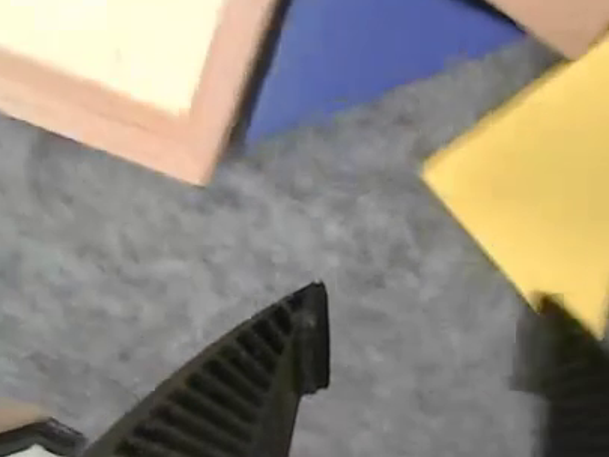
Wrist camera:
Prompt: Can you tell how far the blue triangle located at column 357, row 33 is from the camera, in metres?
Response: around 0.143 metres

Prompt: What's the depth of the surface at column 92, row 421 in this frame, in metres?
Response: around 0.220 metres

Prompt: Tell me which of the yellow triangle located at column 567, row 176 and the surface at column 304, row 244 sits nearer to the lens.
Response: the yellow triangle located at column 567, row 176

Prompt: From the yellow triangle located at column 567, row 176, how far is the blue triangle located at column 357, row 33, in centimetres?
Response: around 5.9 centimetres

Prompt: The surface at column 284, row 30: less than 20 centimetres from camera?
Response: yes

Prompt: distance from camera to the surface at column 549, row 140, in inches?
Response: around 5.9 inches

